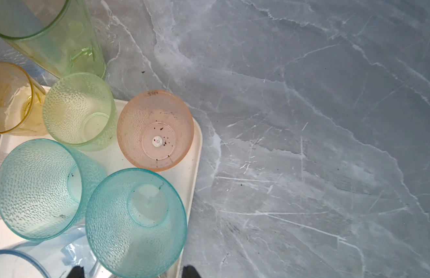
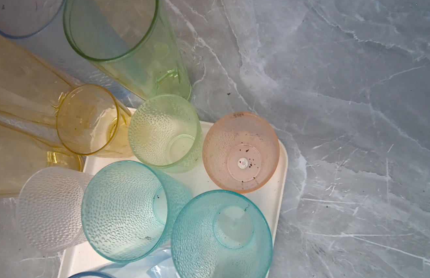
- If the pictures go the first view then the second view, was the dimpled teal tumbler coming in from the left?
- yes
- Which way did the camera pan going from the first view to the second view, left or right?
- left
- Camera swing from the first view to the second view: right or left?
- left
